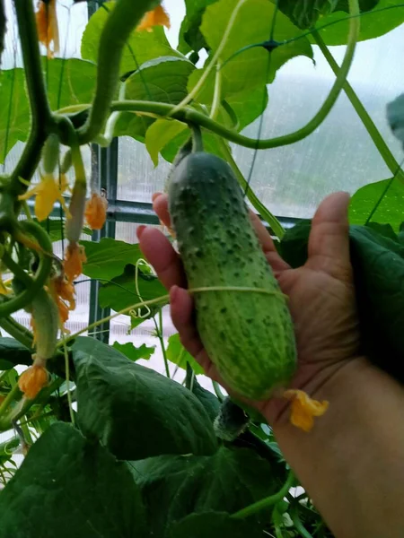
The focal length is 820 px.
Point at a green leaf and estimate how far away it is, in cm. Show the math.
Position in the image: (203, 484)
Edges: (142, 490), (276, 479)
Apparent span = √((276 − 142)² + (490 − 479)²) = 134 px
Physical span ≈ 9.0 cm
Distance from the camera = focal length × physical span ÷ apparent span = 820 × 9.0 ÷ 134 = 55.1 cm
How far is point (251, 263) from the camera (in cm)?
42.4
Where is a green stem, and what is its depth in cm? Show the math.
Position in the image: (251, 193)
Edges: (217, 138), (281, 238)
Apparent span = √((281 − 217)² + (238 − 138)²) = 119 px
Physical span ≈ 8.5 cm
Distance from the camera = focal length × physical span ÷ apparent span = 820 × 8.5 ÷ 119 = 58.6 cm
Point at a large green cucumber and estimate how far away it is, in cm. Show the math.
Position in the image: (224, 264)
Edges: (190, 155), (267, 395)
Apparent span = √((267 − 190)² + (395 − 155)²) = 252 px
Physical span ≈ 12.9 cm
Distance from the camera = focal length × physical span ÷ apparent span = 820 × 12.9 ÷ 252 = 42.0 cm
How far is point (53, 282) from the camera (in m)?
0.446
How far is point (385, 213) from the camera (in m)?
0.689
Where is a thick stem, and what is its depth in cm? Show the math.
Position in the image: (267, 500)
Edges: (239, 518), (294, 481)
Apparent span = √((294 − 239)² + (518 − 481)²) = 66 px
Physical span ≈ 4.1 cm
Distance from the camera = focal length × physical span ÷ apparent span = 820 × 4.1 ÷ 66 = 50.9 cm
